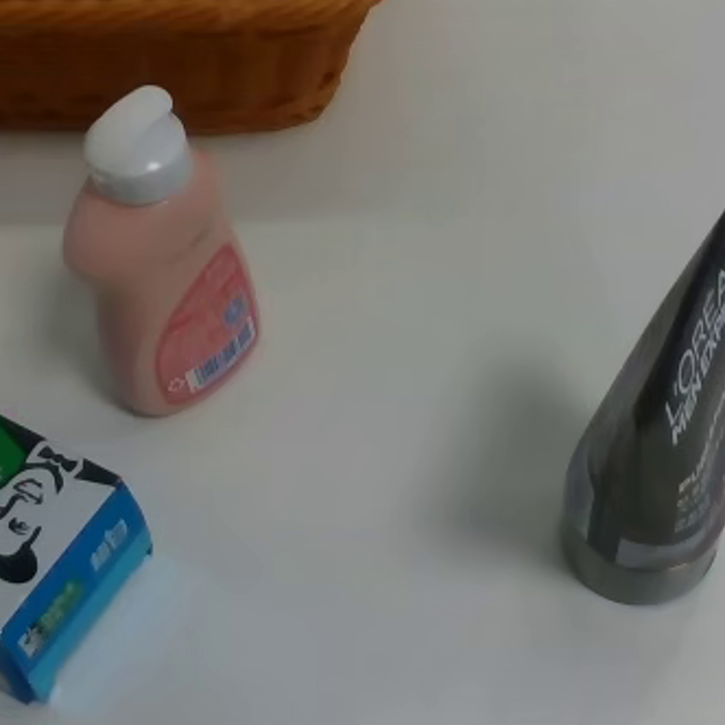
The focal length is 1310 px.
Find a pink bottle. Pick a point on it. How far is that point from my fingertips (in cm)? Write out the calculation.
Where the fingertips would meet: pixel (459, 679), depth ≈ 12.0 cm
Pink bottle: pixel (147, 236), depth ≈ 37.6 cm
Forward = object depth - fingertip depth = 37.6 - 12.0 = 25.6 cm
Right of the fingertips ≈ -7.9 cm
Down from the fingertips ≈ -6.1 cm
Distance = sqrt(forward^2 + right^2 + down^2) = sqrt(25.6^2 + (-7.9)^2 + (-6.1)^2) = 27.5 cm
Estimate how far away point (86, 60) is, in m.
0.46
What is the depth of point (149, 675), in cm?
38.9
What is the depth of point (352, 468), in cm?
42.8
